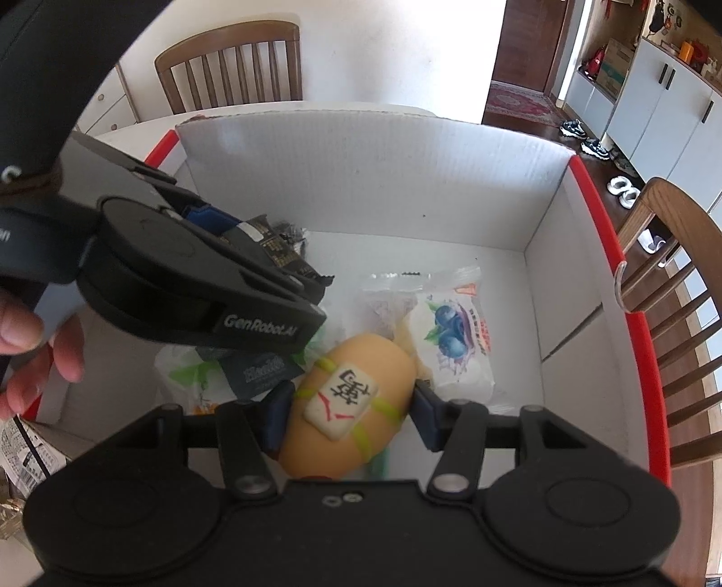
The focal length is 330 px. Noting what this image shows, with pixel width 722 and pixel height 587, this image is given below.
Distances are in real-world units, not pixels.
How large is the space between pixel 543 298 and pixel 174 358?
0.791 ft

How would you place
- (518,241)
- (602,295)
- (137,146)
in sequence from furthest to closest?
(137,146) > (518,241) > (602,295)

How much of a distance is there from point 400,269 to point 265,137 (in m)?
0.14

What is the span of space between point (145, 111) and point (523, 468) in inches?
56.24

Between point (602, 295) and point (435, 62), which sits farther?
point (435, 62)

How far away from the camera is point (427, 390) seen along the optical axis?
0.402ft

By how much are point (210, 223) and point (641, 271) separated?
646mm

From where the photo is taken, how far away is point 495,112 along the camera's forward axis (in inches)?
71.16

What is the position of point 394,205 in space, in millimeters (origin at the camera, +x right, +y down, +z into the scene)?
(31, -75, 237)

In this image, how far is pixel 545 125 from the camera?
5.853ft

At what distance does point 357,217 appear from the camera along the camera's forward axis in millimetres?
251

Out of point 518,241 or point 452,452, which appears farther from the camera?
point 518,241

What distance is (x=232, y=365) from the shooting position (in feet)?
0.56

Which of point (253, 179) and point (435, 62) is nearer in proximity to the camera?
point (253, 179)

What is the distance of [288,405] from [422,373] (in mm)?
74

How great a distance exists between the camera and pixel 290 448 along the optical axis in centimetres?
11.1

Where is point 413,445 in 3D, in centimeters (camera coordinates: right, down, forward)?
(3.6, 8.0, 18.5)

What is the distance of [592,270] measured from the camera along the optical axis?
0.15 metres

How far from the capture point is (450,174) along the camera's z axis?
20.5 cm

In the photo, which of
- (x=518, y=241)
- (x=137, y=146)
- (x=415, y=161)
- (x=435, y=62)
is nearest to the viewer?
(x=415, y=161)

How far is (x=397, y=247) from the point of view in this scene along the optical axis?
0.26m

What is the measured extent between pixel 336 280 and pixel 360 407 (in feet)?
0.47

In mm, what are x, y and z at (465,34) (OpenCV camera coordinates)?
(338, -821, 712)
